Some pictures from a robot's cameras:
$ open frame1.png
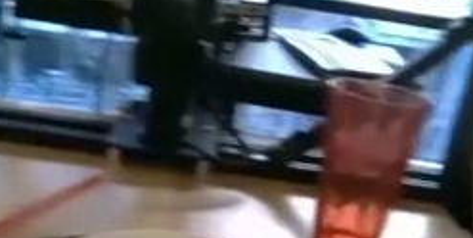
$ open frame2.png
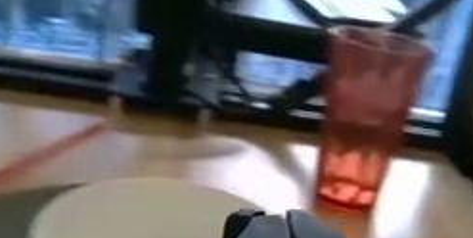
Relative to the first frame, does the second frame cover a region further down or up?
down
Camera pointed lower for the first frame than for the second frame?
no
